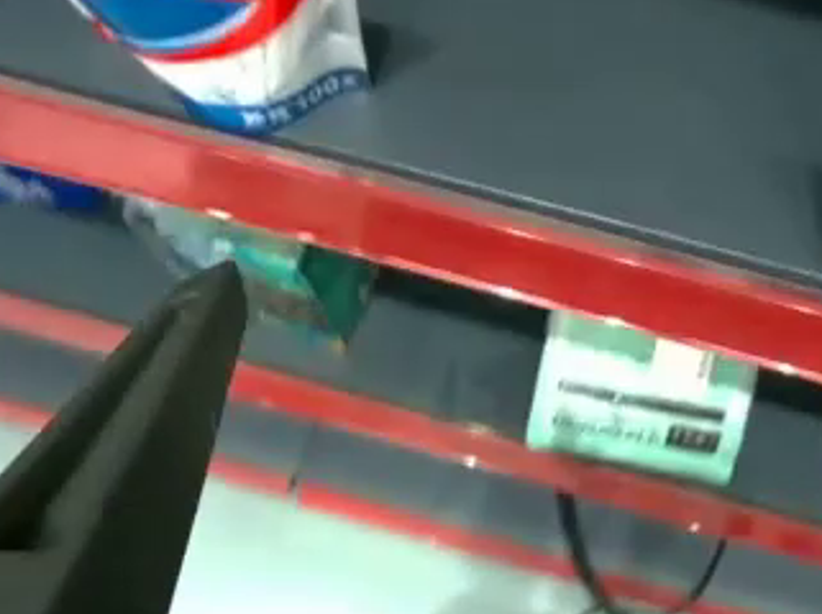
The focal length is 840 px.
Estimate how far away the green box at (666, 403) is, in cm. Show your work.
Physical span ≈ 17.0 cm
Endpoints: (539, 378), (743, 419)
Span in the image = sqrt((743 - 539)^2 + (419 - 378)^2) = 208 px
Depth = focal length * physical span / span in the image = 840 * 17.0 / 208 = 68.7 cm
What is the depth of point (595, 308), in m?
0.372
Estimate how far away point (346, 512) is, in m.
1.063
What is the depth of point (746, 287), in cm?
34.7
